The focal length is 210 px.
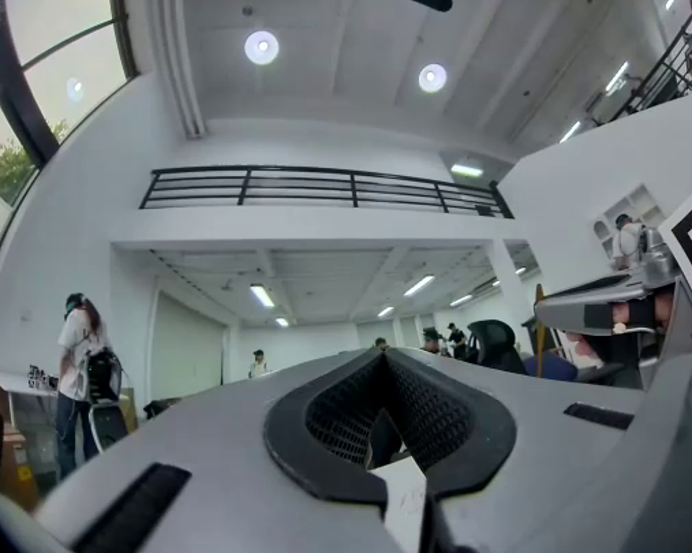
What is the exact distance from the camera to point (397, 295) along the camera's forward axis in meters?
5.187

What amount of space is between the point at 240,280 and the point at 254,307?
5.553ft

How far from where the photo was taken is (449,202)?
119.39 inches

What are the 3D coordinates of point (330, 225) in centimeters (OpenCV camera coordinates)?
(-17.4, -55.6, 224.2)

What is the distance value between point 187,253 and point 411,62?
5249 mm

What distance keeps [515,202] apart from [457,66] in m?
3.221

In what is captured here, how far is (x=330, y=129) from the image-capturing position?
3151mm

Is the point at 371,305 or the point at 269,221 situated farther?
the point at 371,305

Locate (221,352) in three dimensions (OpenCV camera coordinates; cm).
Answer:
(-343.3, 215.1, 533.8)

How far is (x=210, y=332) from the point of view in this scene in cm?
479.8

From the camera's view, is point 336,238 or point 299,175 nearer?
point 336,238

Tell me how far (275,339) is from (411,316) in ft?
15.574

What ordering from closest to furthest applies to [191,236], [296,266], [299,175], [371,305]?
1. [191,236]
2. [299,175]
3. [296,266]
4. [371,305]

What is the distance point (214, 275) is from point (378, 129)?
12.859ft

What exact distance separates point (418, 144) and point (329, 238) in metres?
3.095

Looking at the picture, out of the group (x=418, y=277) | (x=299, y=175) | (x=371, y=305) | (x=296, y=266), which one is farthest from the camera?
(x=371, y=305)

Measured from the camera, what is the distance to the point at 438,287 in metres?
5.103

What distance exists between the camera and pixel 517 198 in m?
2.733

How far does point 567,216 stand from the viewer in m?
1.919

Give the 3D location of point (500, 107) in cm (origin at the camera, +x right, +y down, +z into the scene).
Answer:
(382.2, -425.9, 323.4)

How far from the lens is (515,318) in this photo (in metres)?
2.298

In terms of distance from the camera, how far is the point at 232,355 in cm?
555.7

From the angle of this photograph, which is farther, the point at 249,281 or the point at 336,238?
the point at 249,281
